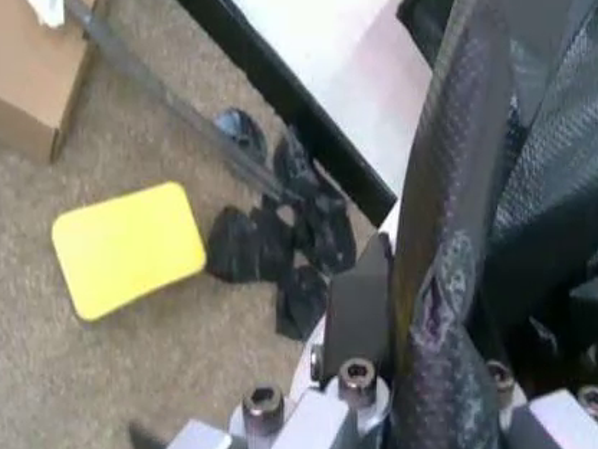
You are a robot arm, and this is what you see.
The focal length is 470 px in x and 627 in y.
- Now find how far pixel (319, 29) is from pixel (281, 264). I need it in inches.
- 7.4 in
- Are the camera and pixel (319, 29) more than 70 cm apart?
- No
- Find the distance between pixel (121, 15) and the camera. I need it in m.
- 0.487 m
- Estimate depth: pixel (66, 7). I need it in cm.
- 39.7 cm
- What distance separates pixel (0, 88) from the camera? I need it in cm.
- 36.6 cm
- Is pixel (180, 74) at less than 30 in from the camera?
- Yes
